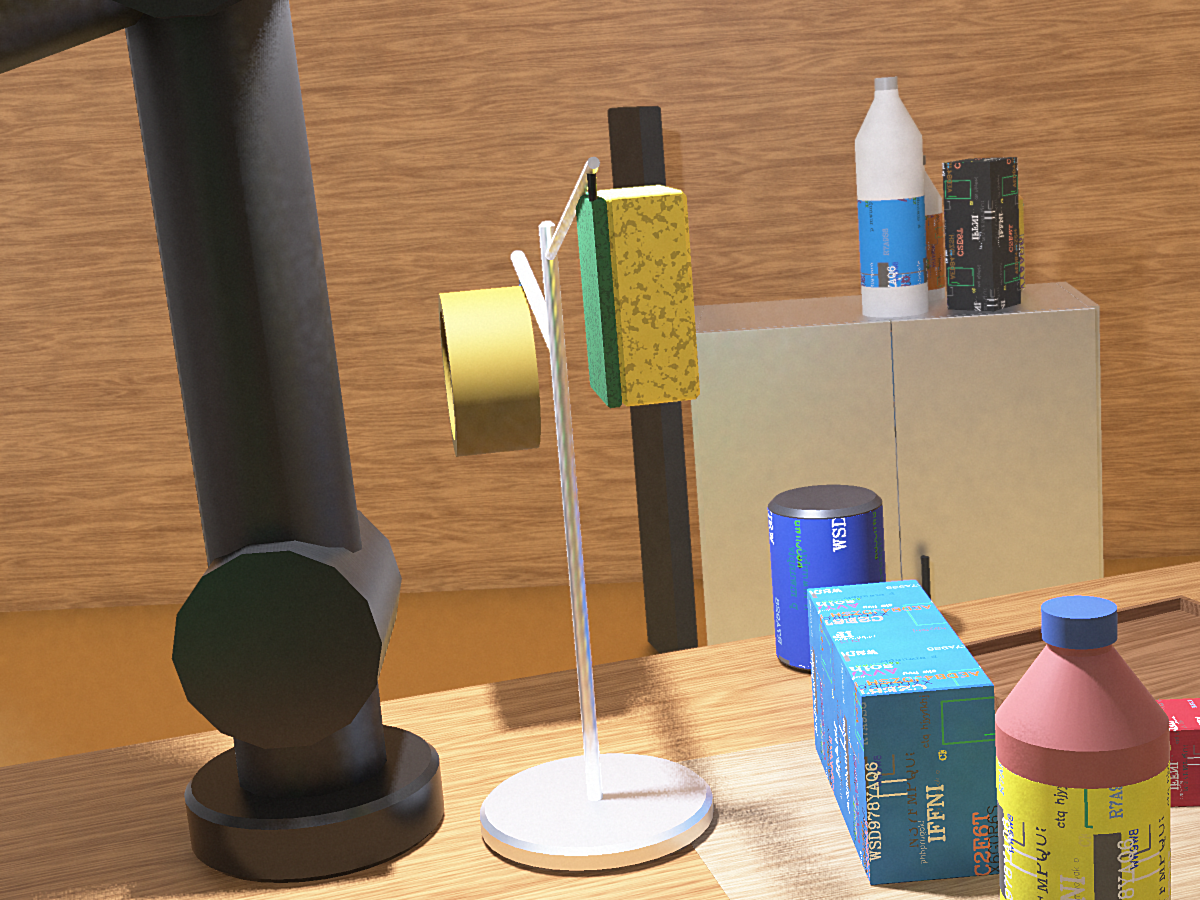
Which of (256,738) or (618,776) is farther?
(618,776)

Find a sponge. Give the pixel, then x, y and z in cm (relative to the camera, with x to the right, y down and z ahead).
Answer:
(638, 296), at (1.6, -6.2, 68.4)

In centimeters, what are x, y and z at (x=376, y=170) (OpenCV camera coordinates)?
(-47.0, -58.7, 355.9)

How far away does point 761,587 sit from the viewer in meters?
2.315

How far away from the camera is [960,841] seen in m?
0.804

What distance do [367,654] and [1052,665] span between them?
1.109 ft

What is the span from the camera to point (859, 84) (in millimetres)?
3427

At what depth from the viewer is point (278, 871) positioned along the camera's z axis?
855mm

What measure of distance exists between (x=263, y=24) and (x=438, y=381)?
284.5 centimetres

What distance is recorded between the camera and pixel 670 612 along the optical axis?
10.228 ft

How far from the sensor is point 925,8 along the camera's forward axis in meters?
3.383

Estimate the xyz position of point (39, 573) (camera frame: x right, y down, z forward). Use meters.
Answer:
(-1.269, 0.280, 3.834)

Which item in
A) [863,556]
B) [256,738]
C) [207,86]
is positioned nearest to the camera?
[207,86]

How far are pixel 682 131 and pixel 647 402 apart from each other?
286.3 centimetres

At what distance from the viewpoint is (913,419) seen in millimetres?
2244

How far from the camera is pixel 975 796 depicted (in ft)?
2.624

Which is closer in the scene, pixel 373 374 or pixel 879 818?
pixel 879 818

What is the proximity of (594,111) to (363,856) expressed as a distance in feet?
9.123

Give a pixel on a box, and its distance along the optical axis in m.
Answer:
(904, 732), 0.792 m
